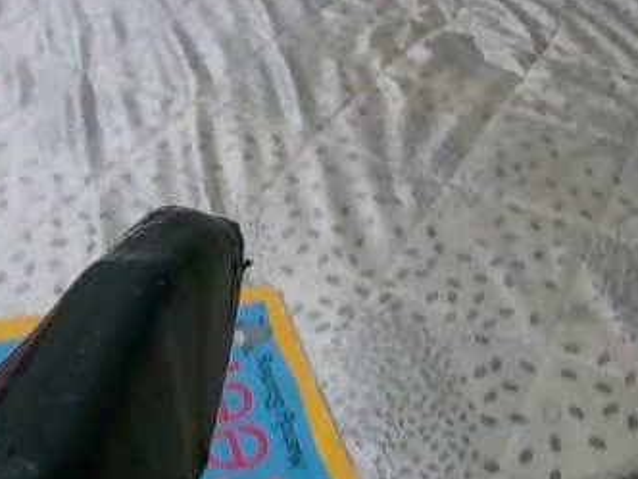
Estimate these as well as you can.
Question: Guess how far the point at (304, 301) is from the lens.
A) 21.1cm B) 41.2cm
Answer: B

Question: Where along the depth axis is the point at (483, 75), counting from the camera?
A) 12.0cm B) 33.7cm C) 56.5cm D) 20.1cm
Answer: C

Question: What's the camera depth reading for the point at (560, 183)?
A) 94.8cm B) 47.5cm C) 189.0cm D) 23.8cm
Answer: B

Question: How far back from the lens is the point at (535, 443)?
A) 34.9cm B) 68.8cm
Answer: A

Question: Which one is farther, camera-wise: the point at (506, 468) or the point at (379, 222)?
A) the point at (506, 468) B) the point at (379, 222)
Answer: B

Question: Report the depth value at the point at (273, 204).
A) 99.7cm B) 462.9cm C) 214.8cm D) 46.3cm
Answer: D

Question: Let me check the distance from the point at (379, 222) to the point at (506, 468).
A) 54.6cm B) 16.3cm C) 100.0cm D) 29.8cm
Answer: B

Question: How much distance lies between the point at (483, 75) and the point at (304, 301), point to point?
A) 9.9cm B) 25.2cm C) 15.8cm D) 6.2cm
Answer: B

